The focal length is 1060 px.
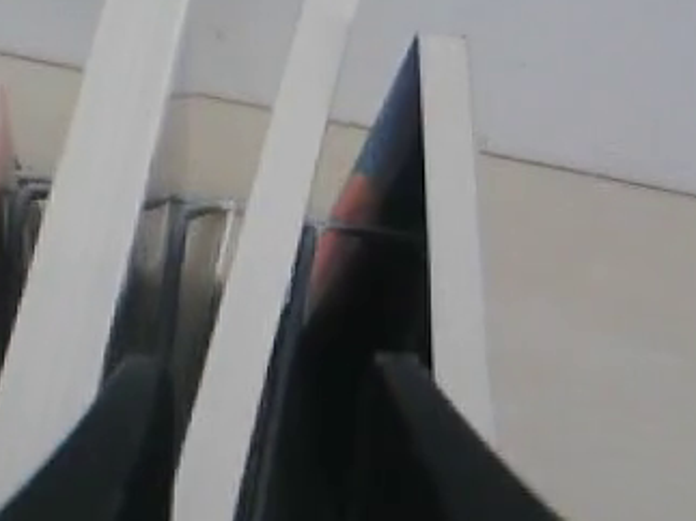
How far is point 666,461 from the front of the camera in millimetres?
412

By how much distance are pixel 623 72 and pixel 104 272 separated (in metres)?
0.26

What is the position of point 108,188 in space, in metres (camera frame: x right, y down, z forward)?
(-0.046, -0.014, 0.203)

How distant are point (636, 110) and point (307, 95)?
0.740 feet

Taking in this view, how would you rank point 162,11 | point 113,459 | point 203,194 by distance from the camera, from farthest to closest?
point 203,194 → point 162,11 → point 113,459

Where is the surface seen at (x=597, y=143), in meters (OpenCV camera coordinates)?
(0.101, -0.048, 0.435)

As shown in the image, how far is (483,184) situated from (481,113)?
0.116 feet

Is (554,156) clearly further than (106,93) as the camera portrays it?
Yes

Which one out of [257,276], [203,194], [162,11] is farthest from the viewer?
[203,194]

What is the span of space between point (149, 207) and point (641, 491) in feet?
0.85

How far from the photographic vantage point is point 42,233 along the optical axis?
197 mm

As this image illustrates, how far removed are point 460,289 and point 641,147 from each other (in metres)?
0.26

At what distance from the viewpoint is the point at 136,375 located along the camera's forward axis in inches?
4.29

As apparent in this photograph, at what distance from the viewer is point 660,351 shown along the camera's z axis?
42.9 cm

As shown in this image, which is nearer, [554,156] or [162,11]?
[162,11]

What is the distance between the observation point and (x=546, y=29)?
37.7 centimetres

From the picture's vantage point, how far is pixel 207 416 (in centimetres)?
19.0

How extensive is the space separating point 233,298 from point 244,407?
2.1 centimetres

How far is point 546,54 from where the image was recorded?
0.39m

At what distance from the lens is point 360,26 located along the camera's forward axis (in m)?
0.39

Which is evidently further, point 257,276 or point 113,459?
point 257,276

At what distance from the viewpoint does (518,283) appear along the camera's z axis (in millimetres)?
435

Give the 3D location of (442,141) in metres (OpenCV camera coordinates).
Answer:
(0.019, -0.024, 0.214)
